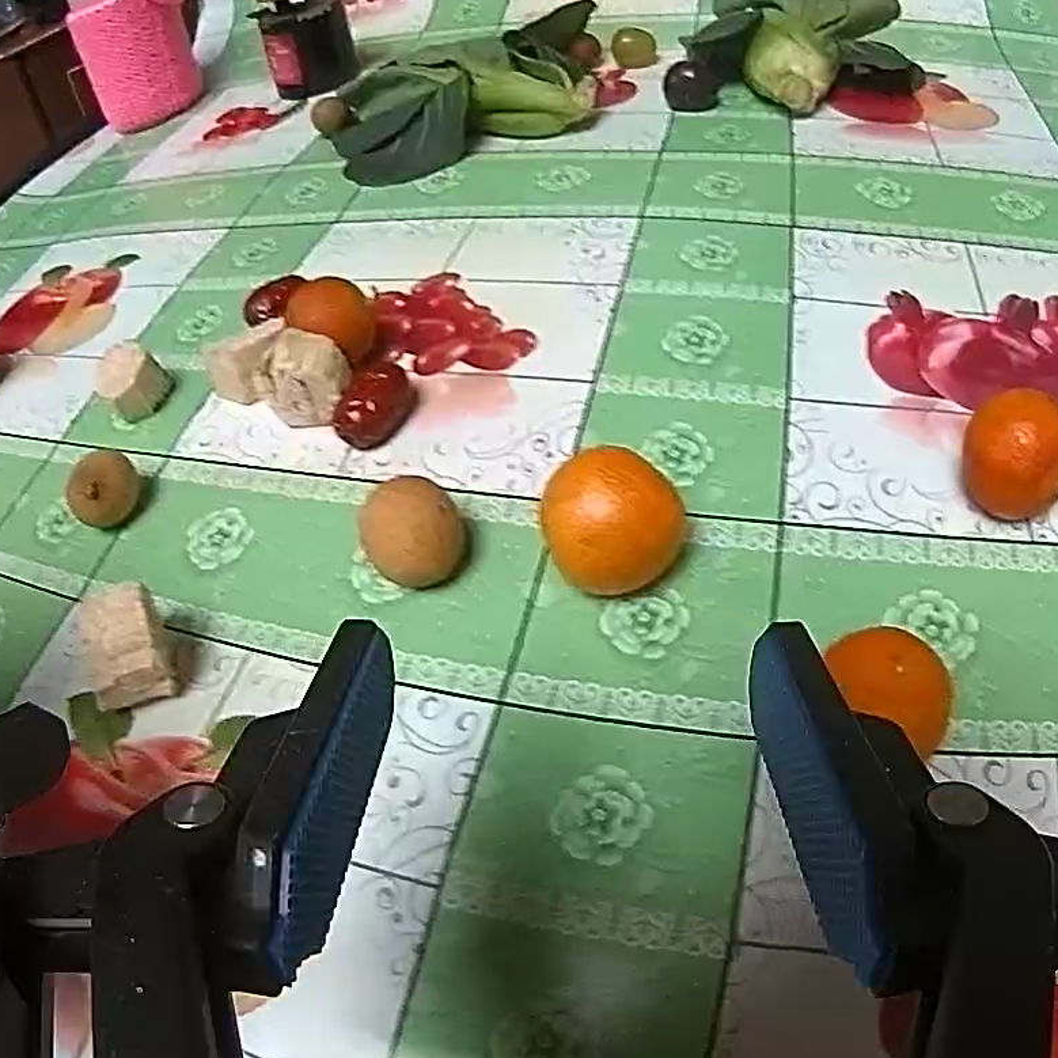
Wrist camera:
Prompt: Estimate how far the tan round fruit @ (x=409, y=523) lies from the dark jar @ (x=311, y=57) in the physical scene.
Response: 39.6 centimetres

Prompt: Can the hand, opened 5 centimetres, get around the orange @ (x=613, y=518)?
Response: yep

Prompt: The tan round fruit @ (x=409, y=523) — how wide is it in reality?
Response: 2.5 centimetres

